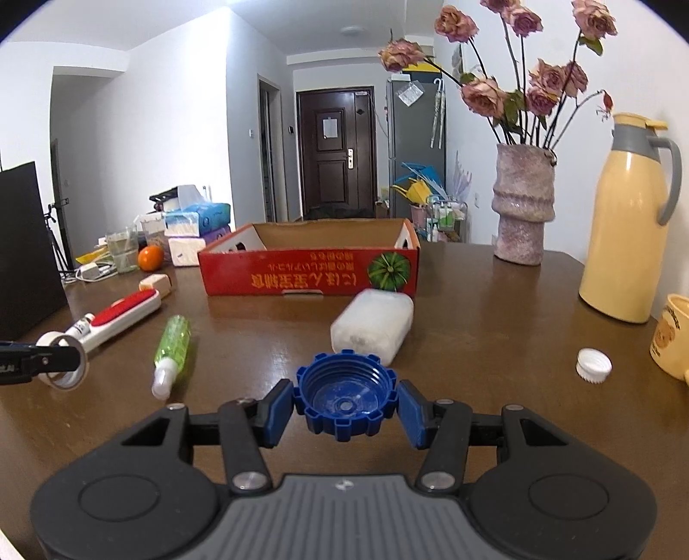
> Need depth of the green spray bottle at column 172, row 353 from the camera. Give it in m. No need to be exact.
0.29 m
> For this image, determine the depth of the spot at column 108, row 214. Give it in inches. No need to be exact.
115 in
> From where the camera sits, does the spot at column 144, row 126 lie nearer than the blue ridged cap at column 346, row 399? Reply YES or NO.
NO
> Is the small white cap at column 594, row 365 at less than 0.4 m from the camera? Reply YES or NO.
YES
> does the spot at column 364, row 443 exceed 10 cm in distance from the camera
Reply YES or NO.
YES
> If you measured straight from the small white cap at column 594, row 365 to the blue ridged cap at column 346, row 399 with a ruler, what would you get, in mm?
271 mm
